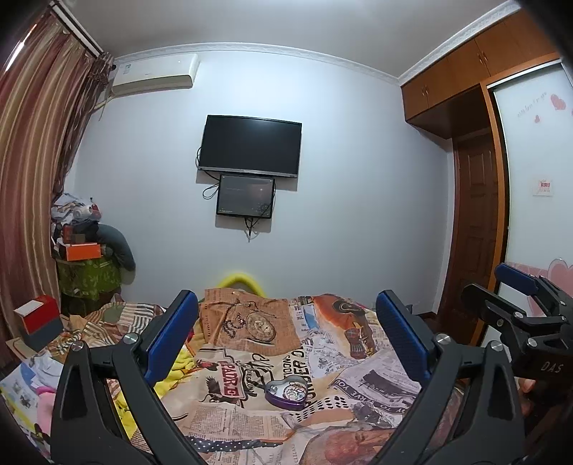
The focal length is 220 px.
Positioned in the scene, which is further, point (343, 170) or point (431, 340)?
point (343, 170)

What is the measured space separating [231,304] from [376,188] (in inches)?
59.47

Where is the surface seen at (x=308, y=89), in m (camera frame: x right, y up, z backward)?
(0.181, 1.196, -1.595)

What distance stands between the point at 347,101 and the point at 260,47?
944mm

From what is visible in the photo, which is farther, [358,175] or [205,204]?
[358,175]

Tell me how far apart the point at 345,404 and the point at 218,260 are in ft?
4.596

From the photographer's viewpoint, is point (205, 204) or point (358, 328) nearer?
point (358, 328)

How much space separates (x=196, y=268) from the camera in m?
1.557

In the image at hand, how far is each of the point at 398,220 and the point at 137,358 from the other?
2.038m

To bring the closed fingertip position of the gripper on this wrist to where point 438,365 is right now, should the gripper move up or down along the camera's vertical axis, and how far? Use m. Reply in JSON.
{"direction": "down", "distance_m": 0.017}

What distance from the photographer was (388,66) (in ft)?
5.025

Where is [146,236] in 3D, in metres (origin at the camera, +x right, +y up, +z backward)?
(-1.103, -0.050, -1.472)

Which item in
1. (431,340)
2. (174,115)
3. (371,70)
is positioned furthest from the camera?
(371,70)

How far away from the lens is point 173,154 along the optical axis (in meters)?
1.468

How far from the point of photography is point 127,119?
1357mm

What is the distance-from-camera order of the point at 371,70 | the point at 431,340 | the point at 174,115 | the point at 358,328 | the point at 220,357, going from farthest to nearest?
the point at 371,70
the point at 174,115
the point at 358,328
the point at 220,357
the point at 431,340

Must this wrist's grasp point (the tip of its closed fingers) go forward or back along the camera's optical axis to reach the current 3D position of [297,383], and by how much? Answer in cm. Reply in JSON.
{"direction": "forward", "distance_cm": 30.5}

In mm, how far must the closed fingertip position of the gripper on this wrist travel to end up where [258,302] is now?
860

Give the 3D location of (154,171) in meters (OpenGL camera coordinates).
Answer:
(-1.034, 0.459, -1.450)

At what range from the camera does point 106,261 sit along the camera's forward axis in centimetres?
120.4

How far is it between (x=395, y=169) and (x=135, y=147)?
2.268 metres

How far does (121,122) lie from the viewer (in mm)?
1348

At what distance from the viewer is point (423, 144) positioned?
181.2 cm

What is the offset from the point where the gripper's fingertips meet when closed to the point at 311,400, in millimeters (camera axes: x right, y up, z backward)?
(56, -356, -261)

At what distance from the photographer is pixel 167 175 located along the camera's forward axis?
147.2 centimetres

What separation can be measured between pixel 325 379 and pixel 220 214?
129.0cm

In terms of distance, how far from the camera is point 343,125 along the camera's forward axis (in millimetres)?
1665
